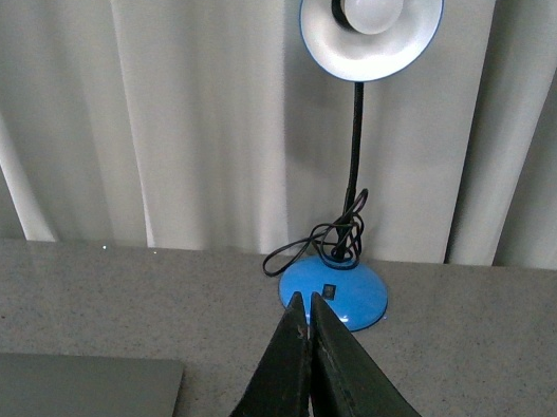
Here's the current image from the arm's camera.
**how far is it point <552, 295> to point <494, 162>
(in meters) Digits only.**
0.196

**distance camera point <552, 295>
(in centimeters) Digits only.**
55.8

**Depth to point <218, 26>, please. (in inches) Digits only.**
18.6

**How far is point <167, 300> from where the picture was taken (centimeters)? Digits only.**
51.9

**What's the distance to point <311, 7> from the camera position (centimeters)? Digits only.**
34.7

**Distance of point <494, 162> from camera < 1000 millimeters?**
yes

